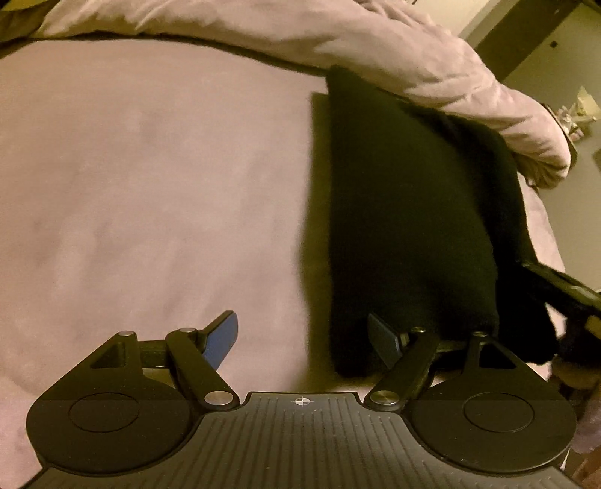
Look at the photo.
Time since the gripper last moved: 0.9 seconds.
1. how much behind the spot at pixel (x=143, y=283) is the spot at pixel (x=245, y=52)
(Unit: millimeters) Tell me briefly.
Around 164 millimetres, I think.
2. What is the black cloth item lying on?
The pinkish bed sheet
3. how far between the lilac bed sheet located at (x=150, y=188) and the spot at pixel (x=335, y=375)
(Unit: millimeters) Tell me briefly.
approx 205 millimetres
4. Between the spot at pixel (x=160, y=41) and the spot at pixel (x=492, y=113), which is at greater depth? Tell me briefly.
The spot at pixel (x=492, y=113).
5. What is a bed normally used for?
A bed is normally used for sleeping or resting.
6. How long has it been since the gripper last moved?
It has been 0.9 seconds since the gripper last moved.
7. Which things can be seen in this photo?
A pinkish bed with a rumpled cover, a black cloth item, gripper parts and what look like flowers in the background are in view.
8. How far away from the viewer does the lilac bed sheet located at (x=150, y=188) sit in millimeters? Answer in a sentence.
I'd say 201 millimetres.
